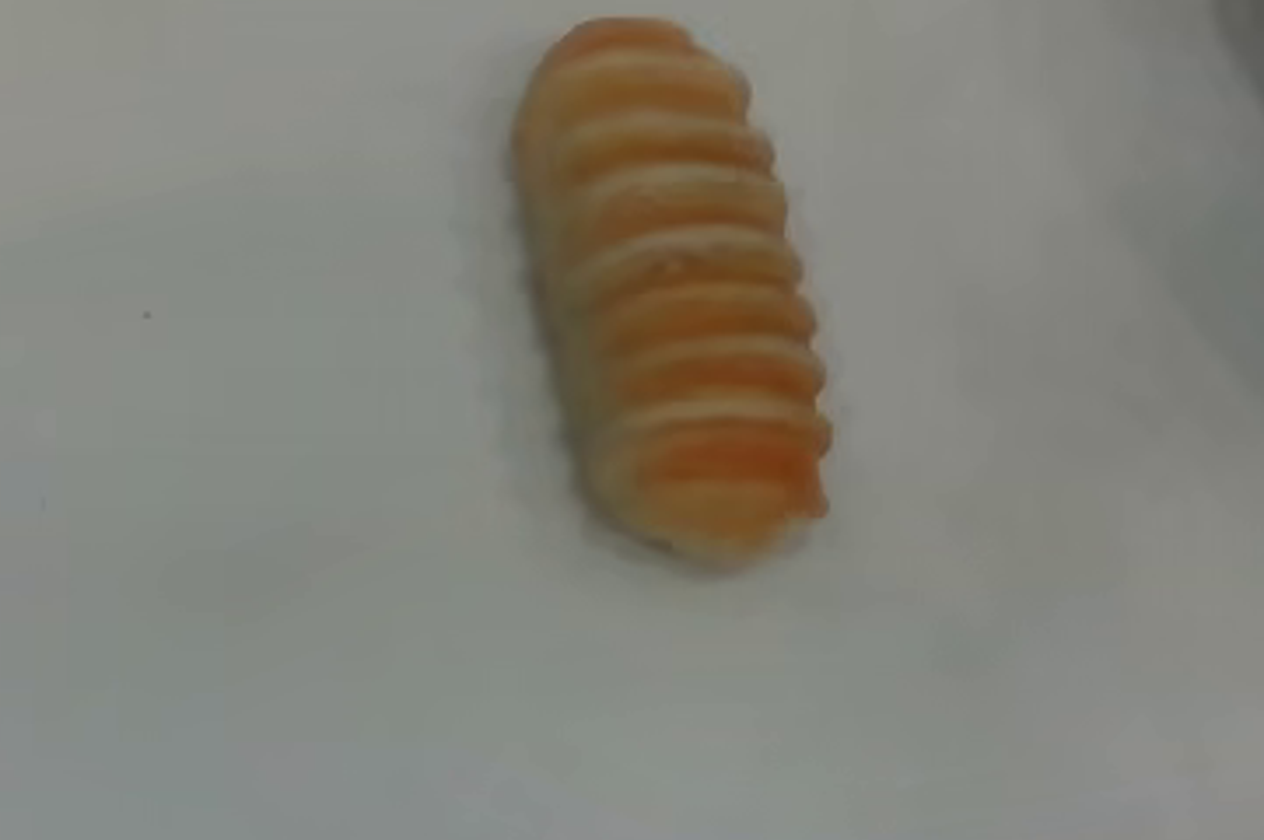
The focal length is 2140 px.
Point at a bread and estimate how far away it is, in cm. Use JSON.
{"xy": [681, 292], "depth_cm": 50.9}
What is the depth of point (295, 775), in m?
0.497
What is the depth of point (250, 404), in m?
0.532
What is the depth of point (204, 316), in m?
0.539
